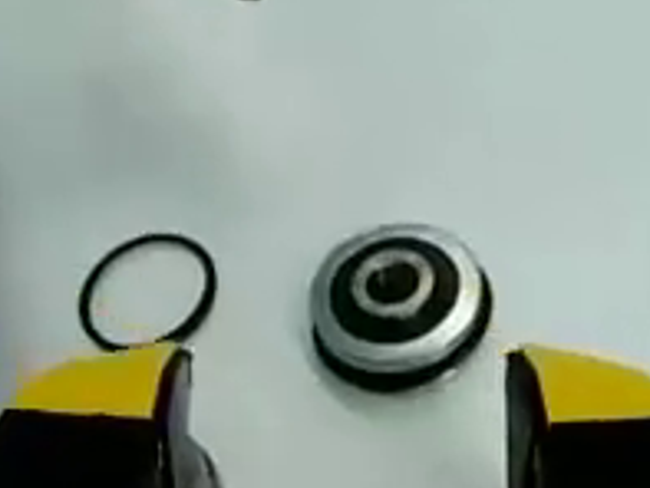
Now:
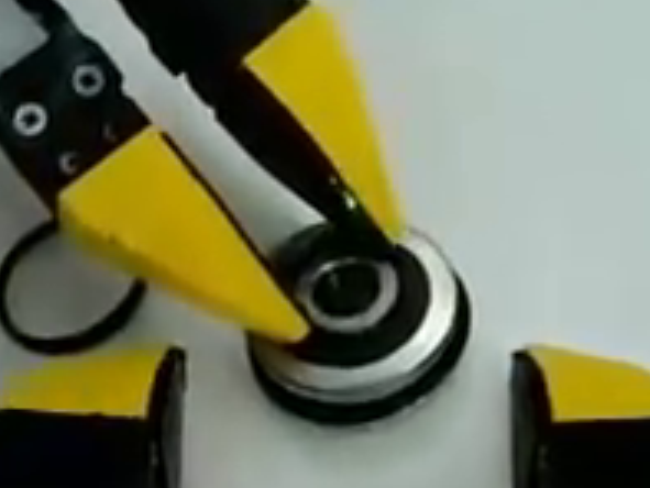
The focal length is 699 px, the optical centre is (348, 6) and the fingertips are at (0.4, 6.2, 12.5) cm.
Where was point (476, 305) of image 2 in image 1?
[498, 291]
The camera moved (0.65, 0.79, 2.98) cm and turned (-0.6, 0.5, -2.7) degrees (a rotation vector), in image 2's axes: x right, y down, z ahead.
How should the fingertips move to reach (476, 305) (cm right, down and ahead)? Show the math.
In image 1: (498, 291)
Lens distortion: too large to triangulate
Depth by eye: about 13.8 cm
Right of the camera: about 2.7 cm
Down from the camera: about 6.4 cm
Offset = (right, down, depth) - fingertips = (2.7, 6.4, 13.8) - (0.4, 6.2, 12.5) = (2.3, 0.2, 1.3) cm
If I closed now, would that point be between the fingertips? maybe
